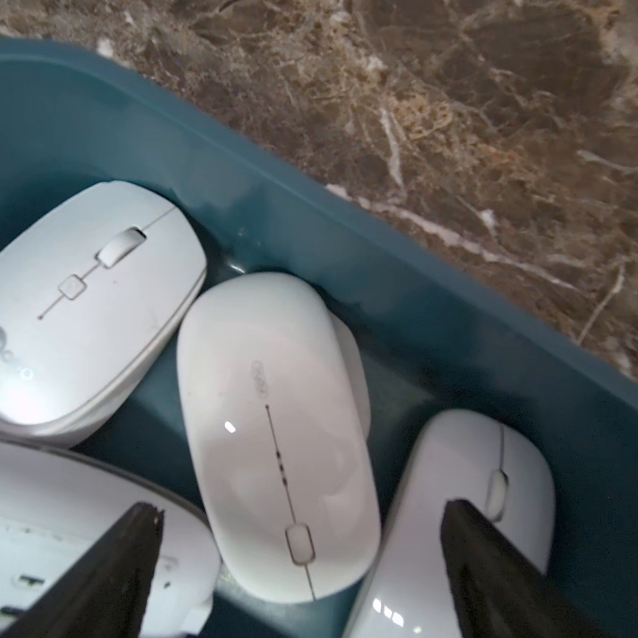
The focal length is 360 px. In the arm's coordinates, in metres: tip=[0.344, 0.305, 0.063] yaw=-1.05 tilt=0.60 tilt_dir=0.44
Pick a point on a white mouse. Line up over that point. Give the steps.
White mouse: at (265, 384)
Spot straight below the gripper: (294, 500)
Gap right in the image ≈ -0.010 m
Gap up in the image ≈ 0.033 m
Image right, in the arm's axes = (cos(yaw), sin(yaw)) = (cos(-1.05), sin(-1.05)) = (0.498, -0.867)
Image up, in the arm's axes = (-sin(yaw), cos(yaw)) = (0.867, 0.498)
Move = gap right · image right + gap up · image up = -0.010 · (0.498, -0.867) + 0.033 · (0.867, 0.498) = (0.024, 0.025) m
Target = tip + move = (0.344, 0.305) + (0.024, 0.025) = (0.368, 0.330) m
Length of the move = √(0.024² + 0.025²) = 0.035 m
Lined up to begin with (within 0.02 m)? 0.035 ≥ 0.02, so no
